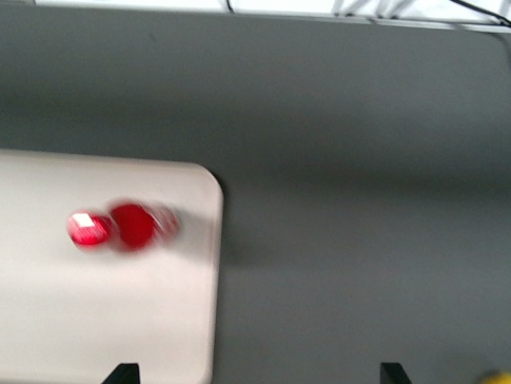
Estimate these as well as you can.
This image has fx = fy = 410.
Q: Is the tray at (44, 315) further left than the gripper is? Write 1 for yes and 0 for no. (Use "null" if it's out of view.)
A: 1
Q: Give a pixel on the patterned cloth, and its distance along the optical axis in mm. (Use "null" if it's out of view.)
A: null
